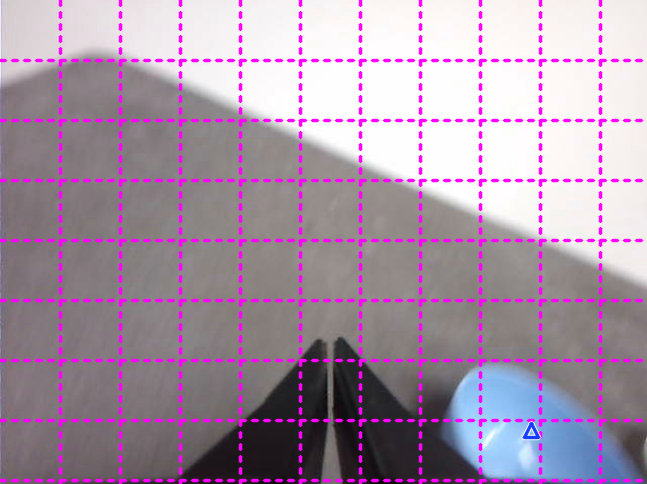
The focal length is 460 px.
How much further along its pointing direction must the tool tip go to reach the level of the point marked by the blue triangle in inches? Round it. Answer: 6in
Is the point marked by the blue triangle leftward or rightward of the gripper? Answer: right
